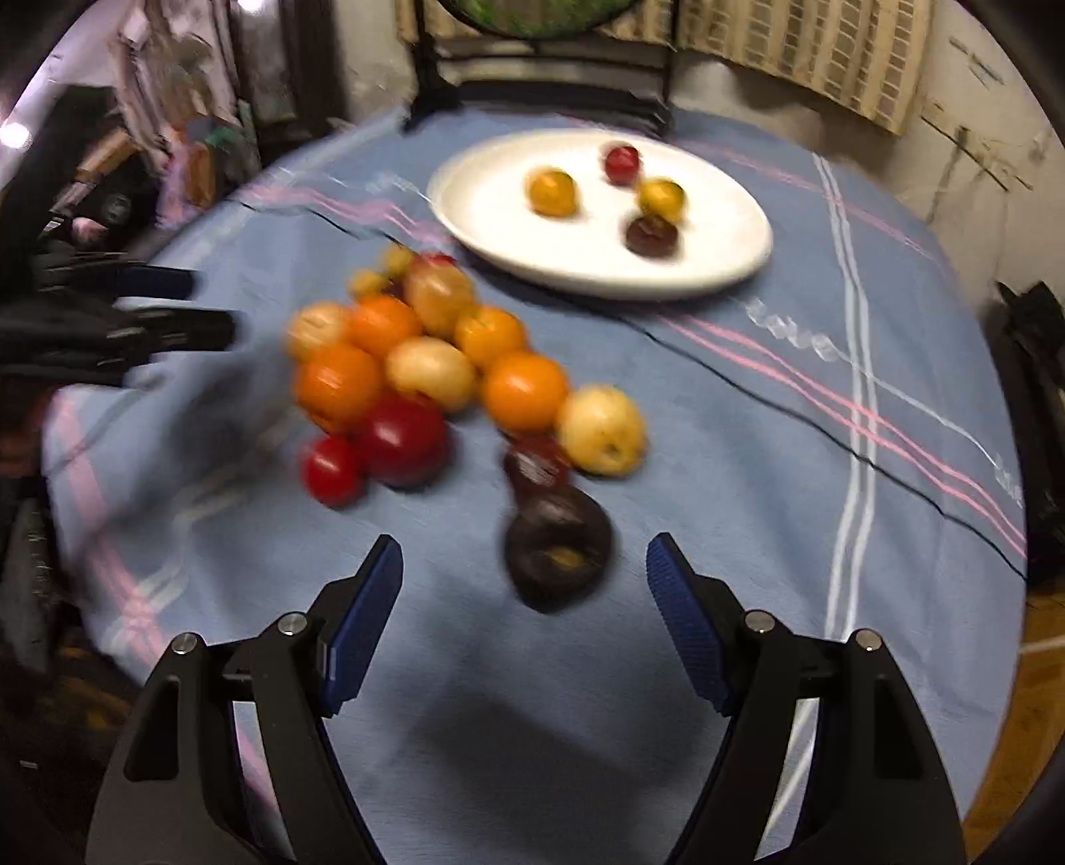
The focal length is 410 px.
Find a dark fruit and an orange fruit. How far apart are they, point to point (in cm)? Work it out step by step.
Dark fruit: at (560, 535), depth ≈ 14.3 cm
Orange fruit: at (523, 394), depth ≈ 17.4 cm
Difference across the image ≈ 5.5 cm
Depth difference = 17.4 - 14.3 = 3.1 cm
Total distance = √(difference across the image² + depth difference²) = √(5.5² + 3.1²) = 6.3 cm
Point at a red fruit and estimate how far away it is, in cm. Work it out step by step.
Location: (405, 434)
Edge pixels: (406, 397), (406, 488)
Size in the image = 488 - 397 = 91 px
Actual size ≈ 3.9 cm
Distance from the camera = focal length · actual size / size in the image = 410 · 3.9 / 91 = 17.6 cm
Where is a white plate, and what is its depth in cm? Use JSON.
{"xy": [478, 199], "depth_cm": 29.2}
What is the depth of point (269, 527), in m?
0.17
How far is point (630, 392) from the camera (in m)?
0.20
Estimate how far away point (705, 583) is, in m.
0.09
